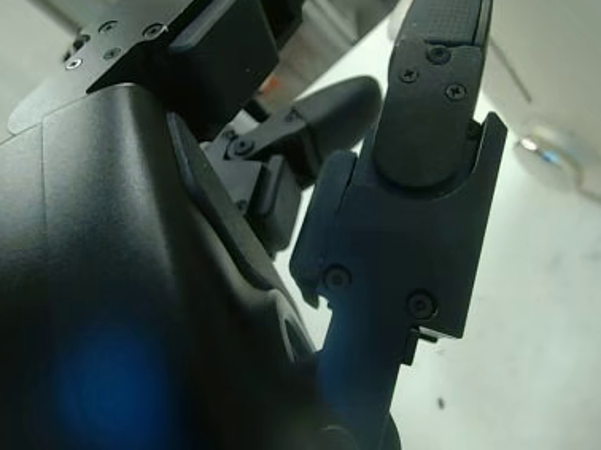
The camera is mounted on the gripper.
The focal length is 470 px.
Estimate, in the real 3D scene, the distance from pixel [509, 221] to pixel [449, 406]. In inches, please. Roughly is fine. about 4 in
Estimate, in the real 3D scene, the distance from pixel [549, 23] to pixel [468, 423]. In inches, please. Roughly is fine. about 6 in
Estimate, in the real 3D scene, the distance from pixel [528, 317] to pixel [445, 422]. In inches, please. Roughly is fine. about 2 in
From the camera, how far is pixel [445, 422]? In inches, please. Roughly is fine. about 7 in
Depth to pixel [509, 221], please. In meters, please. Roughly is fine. about 0.23 m
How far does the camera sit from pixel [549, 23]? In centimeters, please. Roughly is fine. about 13 cm
